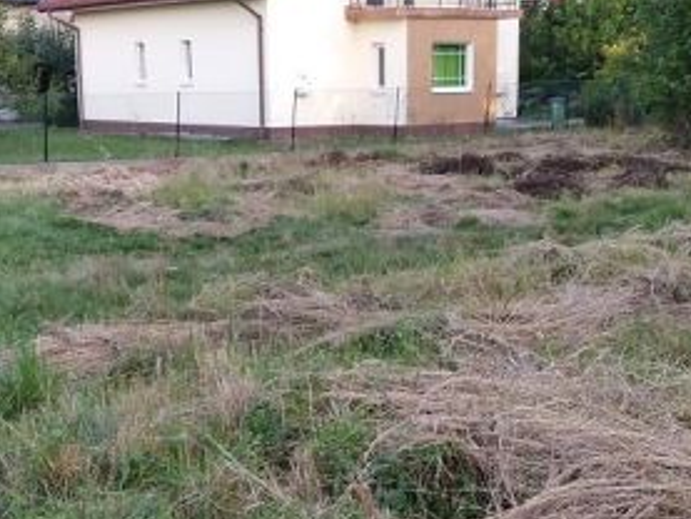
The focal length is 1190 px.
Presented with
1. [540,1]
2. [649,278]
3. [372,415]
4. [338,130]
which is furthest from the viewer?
[540,1]

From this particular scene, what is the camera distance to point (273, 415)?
5155 mm

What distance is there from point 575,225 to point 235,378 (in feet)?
25.8

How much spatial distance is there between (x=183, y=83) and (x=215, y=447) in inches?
1135

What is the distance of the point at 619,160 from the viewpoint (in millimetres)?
20022

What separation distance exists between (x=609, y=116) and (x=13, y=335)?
26.3 m

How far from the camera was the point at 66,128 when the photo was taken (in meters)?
37.9

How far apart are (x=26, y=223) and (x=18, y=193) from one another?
3.11m

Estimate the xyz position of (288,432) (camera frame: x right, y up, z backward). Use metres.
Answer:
(-0.25, -0.74, -5.04)

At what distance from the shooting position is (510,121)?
34.1m

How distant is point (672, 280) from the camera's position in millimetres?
8174

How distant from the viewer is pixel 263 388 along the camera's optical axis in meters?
5.52

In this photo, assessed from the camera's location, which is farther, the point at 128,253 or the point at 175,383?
the point at 128,253

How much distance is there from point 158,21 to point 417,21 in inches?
287

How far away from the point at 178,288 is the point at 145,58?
25.8 metres

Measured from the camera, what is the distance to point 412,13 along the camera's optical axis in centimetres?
3130

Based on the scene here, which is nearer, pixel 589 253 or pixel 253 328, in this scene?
pixel 253 328

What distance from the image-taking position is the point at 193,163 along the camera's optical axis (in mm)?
20667

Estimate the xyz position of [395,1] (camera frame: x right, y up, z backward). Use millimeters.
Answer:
(1284, 6661, -31726)

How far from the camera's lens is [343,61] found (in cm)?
3111

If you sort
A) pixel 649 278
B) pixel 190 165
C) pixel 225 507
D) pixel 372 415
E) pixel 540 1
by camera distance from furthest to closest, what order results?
pixel 540 1
pixel 190 165
pixel 649 278
pixel 372 415
pixel 225 507

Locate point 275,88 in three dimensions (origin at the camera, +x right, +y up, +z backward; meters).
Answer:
(-1.74, 4.20, -29.95)

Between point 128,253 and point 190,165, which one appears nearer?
point 128,253
